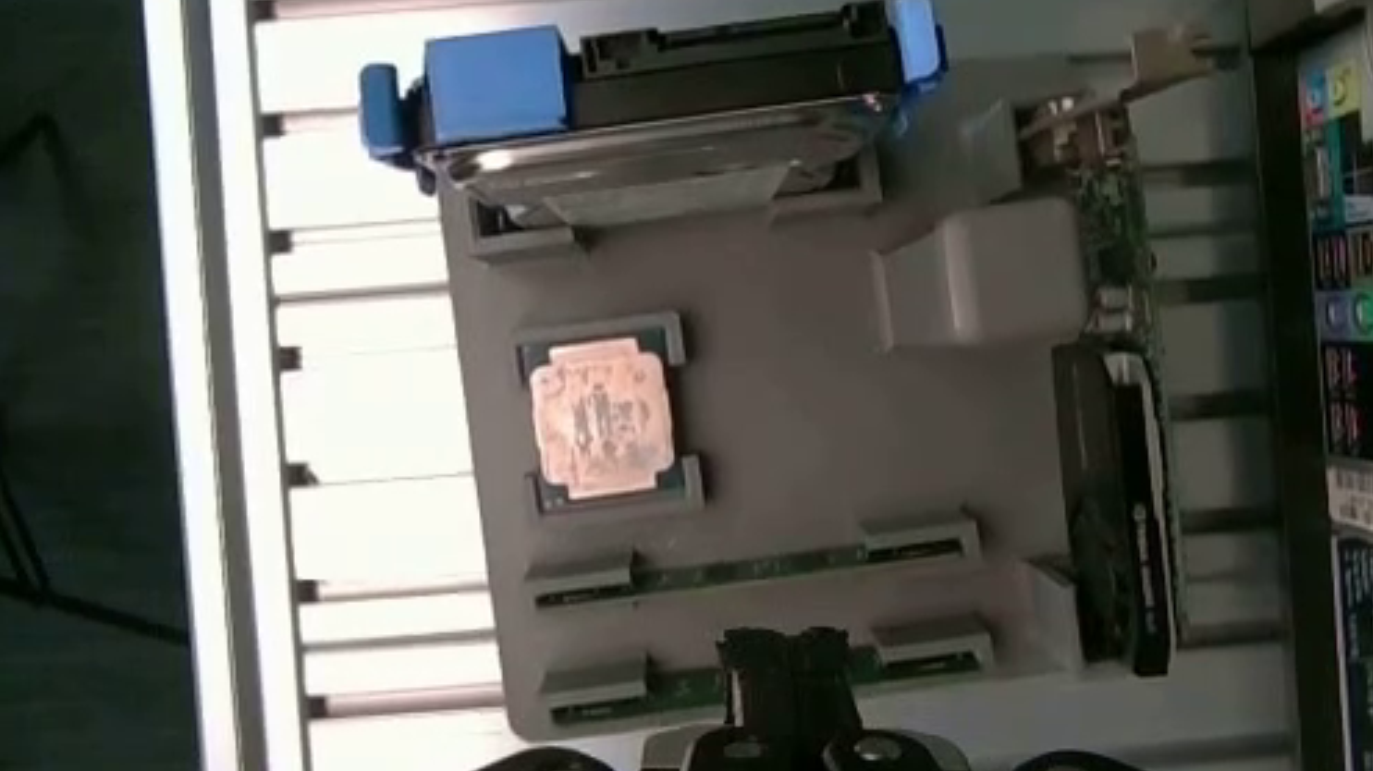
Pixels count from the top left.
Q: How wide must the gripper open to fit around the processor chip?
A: ~1.7 inches
